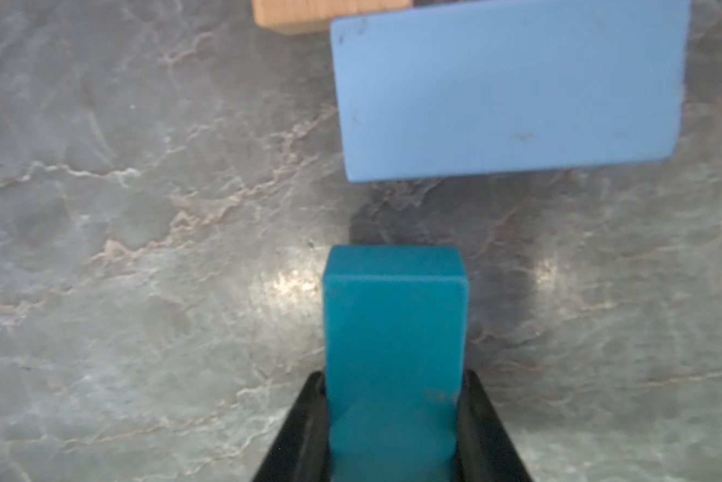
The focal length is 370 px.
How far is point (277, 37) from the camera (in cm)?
8.3
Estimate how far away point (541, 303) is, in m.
0.091
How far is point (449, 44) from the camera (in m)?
0.065
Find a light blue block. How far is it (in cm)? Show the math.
Pixel: (541, 80)
Edges: (338, 105), (684, 65)
Size in the image = sqrt((684 - 338)^2 + (105 - 65)^2) = 348 px
Actual size: about 6.0 cm
Distance = focal length * actual size / size in the image = 370 * 6.0 / 348 = 6.4 cm
